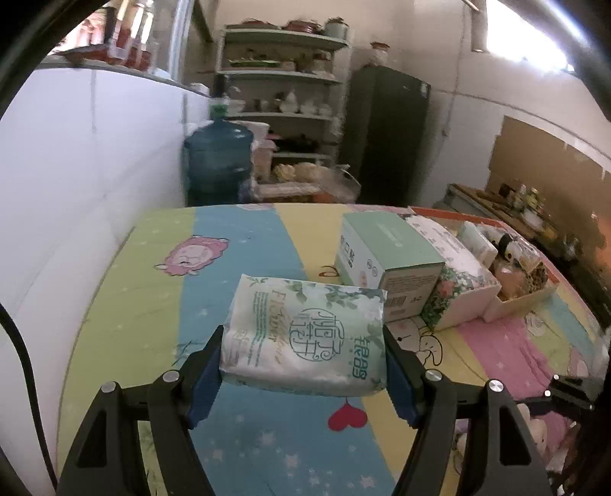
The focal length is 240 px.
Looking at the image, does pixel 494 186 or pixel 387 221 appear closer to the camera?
pixel 387 221

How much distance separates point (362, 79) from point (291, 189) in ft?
4.851

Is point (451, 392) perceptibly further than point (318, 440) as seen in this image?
No

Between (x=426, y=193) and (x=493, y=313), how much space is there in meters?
2.140

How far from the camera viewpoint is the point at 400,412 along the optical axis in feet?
0.232

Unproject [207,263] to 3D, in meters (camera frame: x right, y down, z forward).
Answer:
(-0.105, -0.004, 0.244)

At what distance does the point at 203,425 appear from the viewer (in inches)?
4.55

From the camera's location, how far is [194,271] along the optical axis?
0.757ft

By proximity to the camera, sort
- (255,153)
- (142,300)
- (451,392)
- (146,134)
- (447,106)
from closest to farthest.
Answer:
(451,392) < (142,300) < (146,134) < (255,153) < (447,106)

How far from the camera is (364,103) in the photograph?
1.527 m

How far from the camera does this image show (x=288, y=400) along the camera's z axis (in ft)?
0.458

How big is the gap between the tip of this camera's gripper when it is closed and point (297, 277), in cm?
11.1

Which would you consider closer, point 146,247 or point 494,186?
point 146,247

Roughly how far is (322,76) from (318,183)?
119.0 cm

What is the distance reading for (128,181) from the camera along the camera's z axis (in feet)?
0.972

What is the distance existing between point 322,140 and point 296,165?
2.895ft

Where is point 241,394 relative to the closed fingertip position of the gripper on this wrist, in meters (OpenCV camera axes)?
(-0.042, 0.052, 0.008)

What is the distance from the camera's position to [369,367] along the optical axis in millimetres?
89

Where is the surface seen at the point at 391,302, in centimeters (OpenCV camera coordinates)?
(7.1, 3.0, 18.0)

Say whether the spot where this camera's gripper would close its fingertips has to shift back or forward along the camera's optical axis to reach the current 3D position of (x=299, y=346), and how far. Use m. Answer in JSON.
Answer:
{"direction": "back", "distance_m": 0.037}

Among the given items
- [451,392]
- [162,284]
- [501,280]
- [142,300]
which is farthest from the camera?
[501,280]

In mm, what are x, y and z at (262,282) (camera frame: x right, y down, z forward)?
(-20, 8, 113)

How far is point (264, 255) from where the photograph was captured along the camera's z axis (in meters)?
0.263

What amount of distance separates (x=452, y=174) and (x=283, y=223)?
1.976 m

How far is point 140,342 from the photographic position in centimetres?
15.5

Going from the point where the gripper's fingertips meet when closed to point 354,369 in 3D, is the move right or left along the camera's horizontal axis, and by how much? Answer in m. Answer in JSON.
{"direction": "right", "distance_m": 0.021}

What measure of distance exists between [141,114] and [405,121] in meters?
1.930
